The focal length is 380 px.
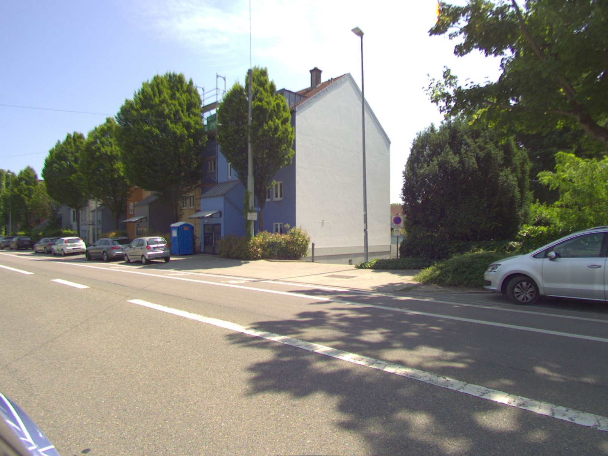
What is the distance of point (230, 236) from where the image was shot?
2284 cm

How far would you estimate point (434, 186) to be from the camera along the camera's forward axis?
15.2 meters

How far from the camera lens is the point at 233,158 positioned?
23.9 metres

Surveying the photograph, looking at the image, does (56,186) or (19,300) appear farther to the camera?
(56,186)

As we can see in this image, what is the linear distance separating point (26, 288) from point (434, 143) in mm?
15100

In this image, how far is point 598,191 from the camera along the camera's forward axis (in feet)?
40.8

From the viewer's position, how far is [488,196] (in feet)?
49.6

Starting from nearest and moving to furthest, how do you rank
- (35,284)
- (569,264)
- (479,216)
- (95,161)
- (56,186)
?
(569,264), (35,284), (479,216), (95,161), (56,186)

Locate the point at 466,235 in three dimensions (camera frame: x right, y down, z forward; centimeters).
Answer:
(672, 30, 1542)

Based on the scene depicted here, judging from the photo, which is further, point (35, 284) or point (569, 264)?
point (35, 284)

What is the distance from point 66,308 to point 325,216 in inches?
778

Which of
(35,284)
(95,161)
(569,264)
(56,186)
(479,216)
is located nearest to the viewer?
(569,264)

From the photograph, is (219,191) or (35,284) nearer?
(35,284)

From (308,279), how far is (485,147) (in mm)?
8680

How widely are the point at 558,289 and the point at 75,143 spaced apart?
4950 centimetres

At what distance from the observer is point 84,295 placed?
9372 mm

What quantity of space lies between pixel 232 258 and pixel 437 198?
12.1 metres

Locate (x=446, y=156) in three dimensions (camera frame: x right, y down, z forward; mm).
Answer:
(5689, -2781, 14929)

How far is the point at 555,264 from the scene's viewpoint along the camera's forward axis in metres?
7.69

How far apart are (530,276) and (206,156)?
2766 centimetres

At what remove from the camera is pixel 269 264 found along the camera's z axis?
20230 millimetres

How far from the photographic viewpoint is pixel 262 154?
823 inches

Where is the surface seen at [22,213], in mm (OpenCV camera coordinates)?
(-40359, -2044, 55696)
